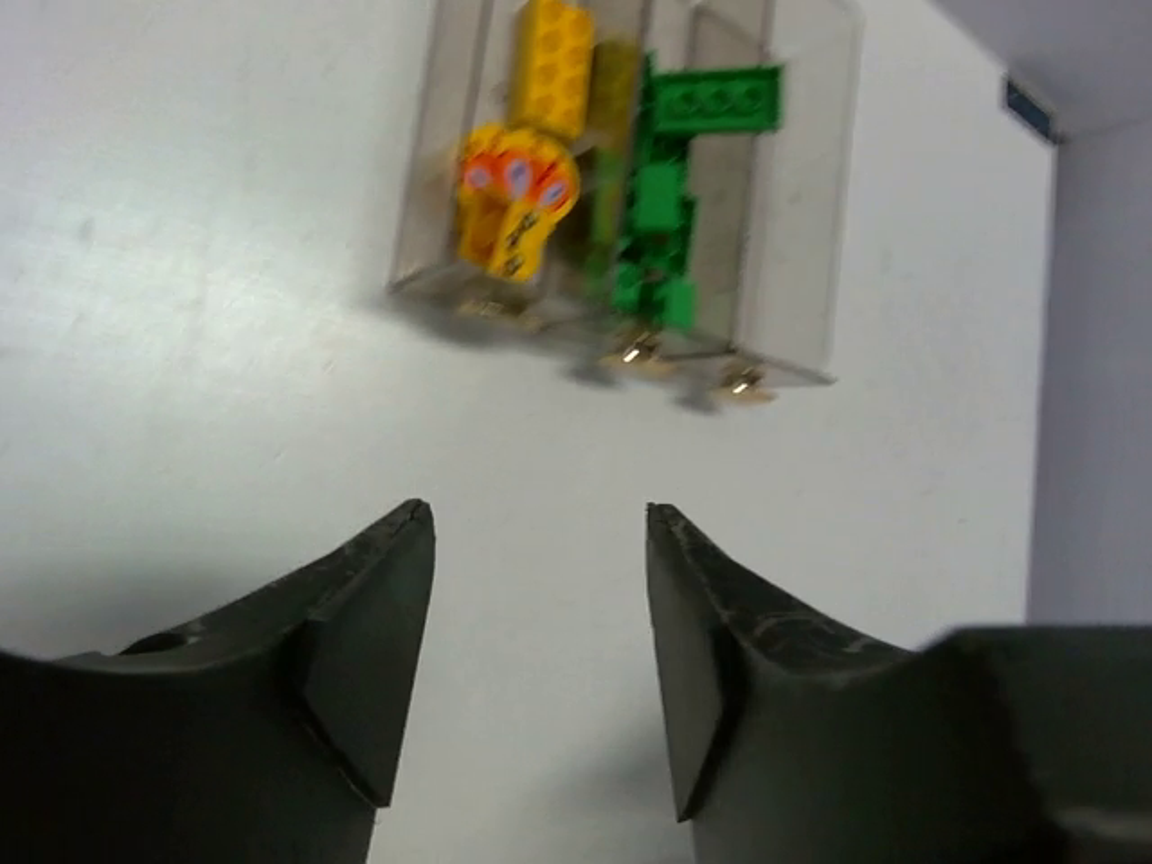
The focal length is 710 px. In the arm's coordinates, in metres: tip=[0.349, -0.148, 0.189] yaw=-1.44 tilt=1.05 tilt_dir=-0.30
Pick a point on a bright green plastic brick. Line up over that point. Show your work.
Bright green plastic brick: pixel (713, 99)
Going straight down, the gripper lands at: (301, 485)
Error right in the picture ~ 0.189 m
Error up in the picture ~ 0.195 m
Picture right, in the arm's axes = (cos(yaw), sin(yaw)) = (cos(-1.44), sin(-1.44)) = (0.130, -0.991)
Picture up, in the arm's axes = (-sin(yaw), cos(yaw)) = (0.991, 0.130)
Move = error right * picture right + error up * picture up = 0.189 * (0.130, -0.991) + 0.195 * (0.991, 0.130) = (0.218, -0.162) m
Goal = tip + move = (0.349, -0.148) + (0.218, -0.162) = (0.567, -0.310) m
Length of the move = sqrt(0.218**2 + (-0.162)**2) = 0.272 m
Lined up before the move (within 0.02 m)? 0.272 >= 0.02, so no
